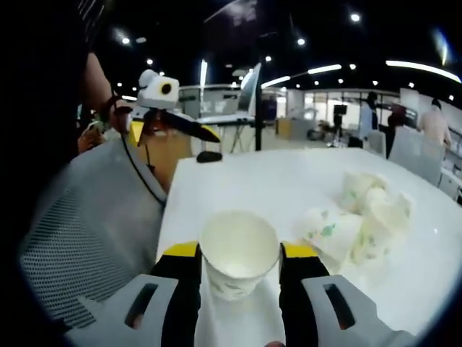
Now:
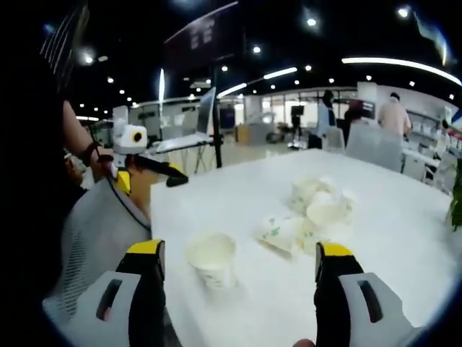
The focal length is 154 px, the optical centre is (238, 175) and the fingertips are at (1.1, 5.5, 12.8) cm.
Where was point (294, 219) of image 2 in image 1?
[352, 217]
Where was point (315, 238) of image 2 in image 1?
[375, 246]
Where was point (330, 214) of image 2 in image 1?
[395, 215]
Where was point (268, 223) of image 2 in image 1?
[318, 217]
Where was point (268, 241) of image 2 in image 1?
[313, 241]
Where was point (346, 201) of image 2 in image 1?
[406, 204]
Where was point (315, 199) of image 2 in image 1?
[370, 196]
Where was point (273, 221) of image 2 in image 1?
[325, 215]
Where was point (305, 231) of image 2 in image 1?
[363, 236]
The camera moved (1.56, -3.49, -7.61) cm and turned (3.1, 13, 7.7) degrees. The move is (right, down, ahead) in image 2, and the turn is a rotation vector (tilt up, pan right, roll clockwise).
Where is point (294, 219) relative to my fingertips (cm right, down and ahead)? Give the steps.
Match in image 1: (352, 217)
Lens distortion: too large to triangulate
Depth by eye ≈ 25.7 cm
Right of the camera ≈ 10.0 cm
Down from the camera ≈ 7.8 cm
From the fingertips = (right, down, depth) - fingertips = (10.0, 7.8, 25.7) - (1.1, 5.5, 12.8) = (8.9, 2.3, 12.9) cm
Between the fingers? no
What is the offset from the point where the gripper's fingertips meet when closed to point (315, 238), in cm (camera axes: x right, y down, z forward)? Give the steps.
Match in image 1: (375, 246)
Lens distortion: too large to triangulate
Depth by eye ≈ 22.7 cm
Right of the camera ≈ 13.4 cm
Down from the camera ≈ 10.8 cm
From the fingertips = (right, down, depth) - fingertips = (13.4, 10.8, 22.7) - (1.1, 5.5, 12.8) = (12.3, 5.3, 9.9) cm
Between the fingers? no
